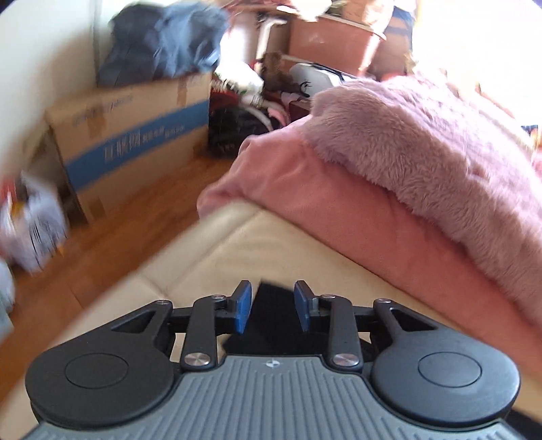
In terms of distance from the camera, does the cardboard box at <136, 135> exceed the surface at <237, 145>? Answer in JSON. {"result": false}
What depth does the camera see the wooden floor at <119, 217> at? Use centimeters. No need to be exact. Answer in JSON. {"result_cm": 79}
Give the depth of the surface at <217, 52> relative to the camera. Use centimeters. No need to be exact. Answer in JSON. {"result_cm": 79}
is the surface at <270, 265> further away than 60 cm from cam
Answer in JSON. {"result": false}
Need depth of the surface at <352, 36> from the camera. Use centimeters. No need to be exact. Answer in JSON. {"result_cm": 113}
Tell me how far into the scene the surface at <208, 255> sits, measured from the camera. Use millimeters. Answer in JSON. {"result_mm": 243}
